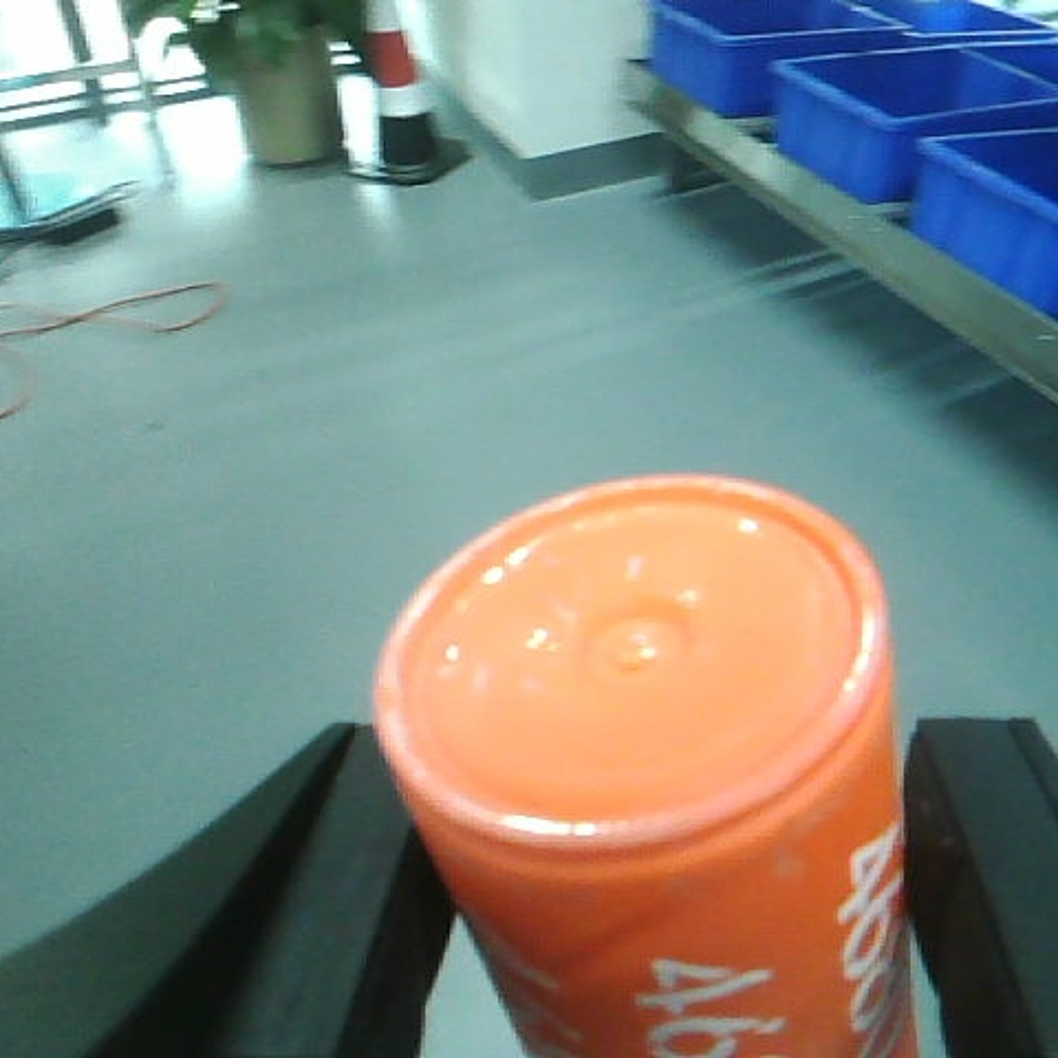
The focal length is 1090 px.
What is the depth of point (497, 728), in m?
0.102
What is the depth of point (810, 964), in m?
0.102
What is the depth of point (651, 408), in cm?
196.5
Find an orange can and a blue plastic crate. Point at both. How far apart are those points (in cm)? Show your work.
Orange can: pixel (638, 737), depth ≈ 9.8 cm
Blue plastic crate: pixel (854, 111), depth ≈ 178.4 cm
Difference across the image ≈ 70.2 cm
Depth difference = 178.4 − 9.8 = 168.6 cm
Distance = √(difference across the image² + depth difference²) = √(70.2² + 168.6²) = 182.6 cm
